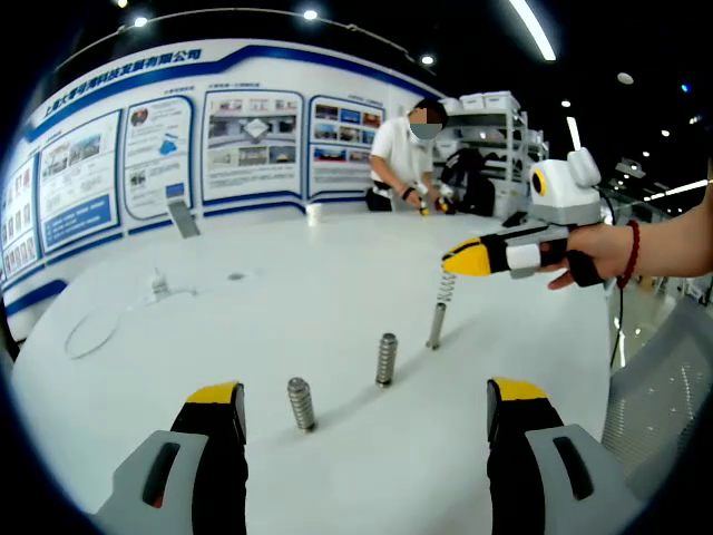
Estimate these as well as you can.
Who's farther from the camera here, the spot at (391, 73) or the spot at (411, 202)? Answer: The spot at (391, 73)
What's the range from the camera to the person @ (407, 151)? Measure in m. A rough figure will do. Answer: 1.4 metres
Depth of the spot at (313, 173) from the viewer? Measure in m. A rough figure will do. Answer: 2.2 metres
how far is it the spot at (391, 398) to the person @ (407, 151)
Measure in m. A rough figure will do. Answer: 1.5 metres
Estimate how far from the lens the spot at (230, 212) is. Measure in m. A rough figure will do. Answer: 1.8 metres
